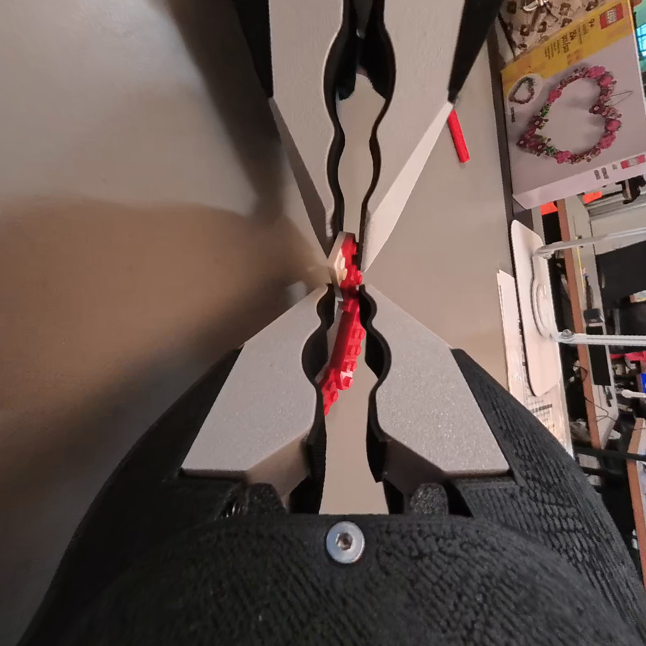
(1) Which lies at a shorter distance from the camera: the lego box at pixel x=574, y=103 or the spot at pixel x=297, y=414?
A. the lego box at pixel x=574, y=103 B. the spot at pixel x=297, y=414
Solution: B. the spot at pixel x=297, y=414
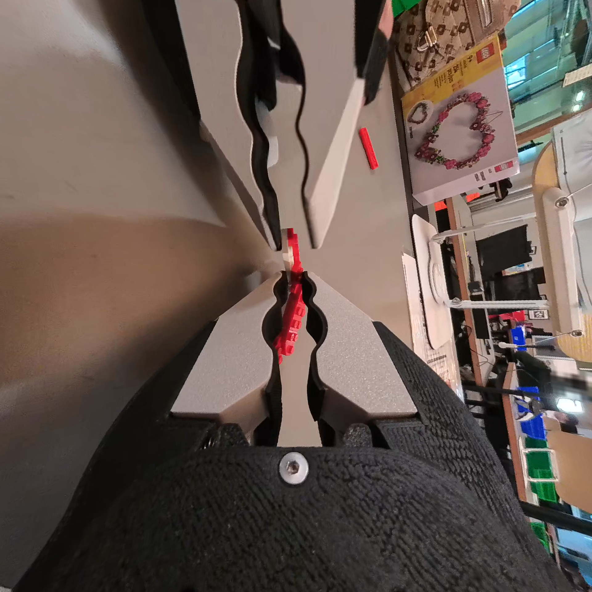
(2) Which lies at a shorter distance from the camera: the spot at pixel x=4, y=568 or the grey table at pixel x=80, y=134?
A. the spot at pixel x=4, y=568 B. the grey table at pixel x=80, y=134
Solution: A. the spot at pixel x=4, y=568
